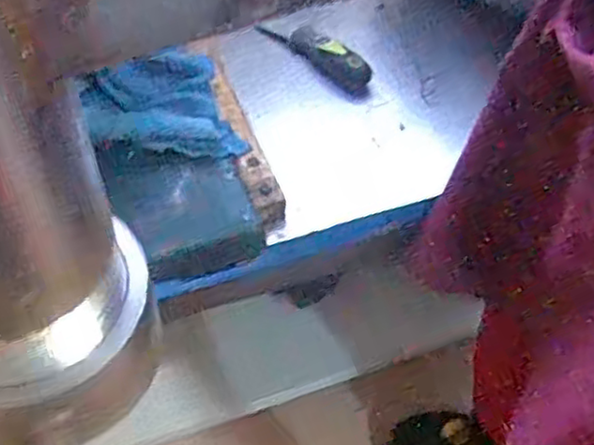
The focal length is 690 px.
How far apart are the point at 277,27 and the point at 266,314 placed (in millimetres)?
400

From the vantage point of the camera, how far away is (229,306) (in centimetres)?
95.3

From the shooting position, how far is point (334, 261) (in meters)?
0.93

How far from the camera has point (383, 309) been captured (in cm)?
93.3

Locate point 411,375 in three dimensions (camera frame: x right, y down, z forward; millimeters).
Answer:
(155, 207, 929)

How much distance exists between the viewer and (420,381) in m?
0.92

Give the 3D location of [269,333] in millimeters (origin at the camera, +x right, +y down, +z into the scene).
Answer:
(-38, 157, 962)

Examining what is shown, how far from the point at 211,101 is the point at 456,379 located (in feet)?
1.73

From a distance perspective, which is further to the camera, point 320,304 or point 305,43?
point 320,304

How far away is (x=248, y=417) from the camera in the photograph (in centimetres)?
96.2

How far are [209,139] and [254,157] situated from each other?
0.05 m

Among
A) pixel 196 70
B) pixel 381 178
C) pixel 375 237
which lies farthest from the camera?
pixel 375 237

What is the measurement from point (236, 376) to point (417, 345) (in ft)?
0.84

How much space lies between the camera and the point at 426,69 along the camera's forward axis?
2.214ft

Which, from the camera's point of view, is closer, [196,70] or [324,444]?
[196,70]

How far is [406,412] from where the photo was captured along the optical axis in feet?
3.05

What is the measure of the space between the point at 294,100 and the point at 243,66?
6.8cm

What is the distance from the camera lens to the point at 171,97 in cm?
55.8

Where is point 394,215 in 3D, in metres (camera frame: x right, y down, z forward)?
(0.125, -0.008, 0.900)

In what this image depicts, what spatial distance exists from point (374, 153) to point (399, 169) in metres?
0.03

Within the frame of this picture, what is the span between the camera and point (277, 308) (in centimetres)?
95.4

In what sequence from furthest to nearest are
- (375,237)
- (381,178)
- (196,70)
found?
1. (375,237)
2. (381,178)
3. (196,70)

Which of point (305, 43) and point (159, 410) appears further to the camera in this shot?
point (159, 410)
